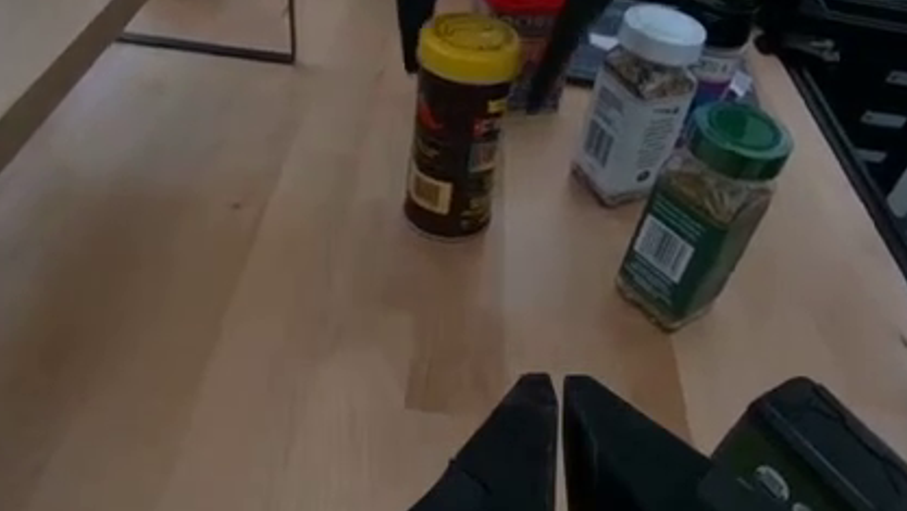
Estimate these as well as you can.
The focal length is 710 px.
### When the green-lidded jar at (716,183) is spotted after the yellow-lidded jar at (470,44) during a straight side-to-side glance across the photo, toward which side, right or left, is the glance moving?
right

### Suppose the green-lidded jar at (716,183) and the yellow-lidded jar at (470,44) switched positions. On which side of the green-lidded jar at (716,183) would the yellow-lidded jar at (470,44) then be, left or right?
right

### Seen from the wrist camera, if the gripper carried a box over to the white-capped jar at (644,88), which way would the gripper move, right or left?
right

